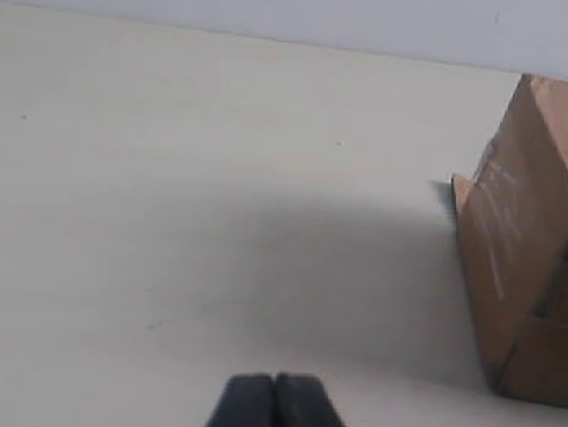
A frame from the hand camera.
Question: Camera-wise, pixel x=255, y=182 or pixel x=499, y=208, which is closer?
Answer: pixel x=499, y=208

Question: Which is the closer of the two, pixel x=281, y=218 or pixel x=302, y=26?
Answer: pixel x=281, y=218

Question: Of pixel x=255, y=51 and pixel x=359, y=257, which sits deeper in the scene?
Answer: pixel x=255, y=51

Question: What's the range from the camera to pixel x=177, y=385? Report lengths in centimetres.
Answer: roughly 34.9 centimeters

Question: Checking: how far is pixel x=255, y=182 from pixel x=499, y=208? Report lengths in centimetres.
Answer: roughly 15.4 centimeters

